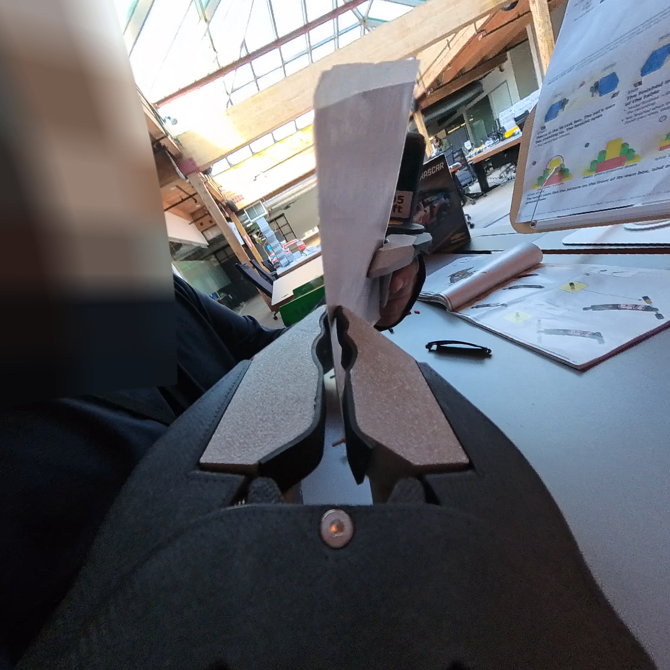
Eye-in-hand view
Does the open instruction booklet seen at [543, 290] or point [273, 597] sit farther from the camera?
the open instruction booklet seen at [543, 290]

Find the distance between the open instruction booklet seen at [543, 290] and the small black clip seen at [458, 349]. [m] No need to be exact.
0.17 m

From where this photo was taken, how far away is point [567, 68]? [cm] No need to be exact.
46 cm

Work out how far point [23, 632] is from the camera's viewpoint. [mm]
197 mm

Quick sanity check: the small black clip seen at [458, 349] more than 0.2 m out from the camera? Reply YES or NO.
YES

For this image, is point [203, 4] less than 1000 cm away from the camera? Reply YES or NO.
YES

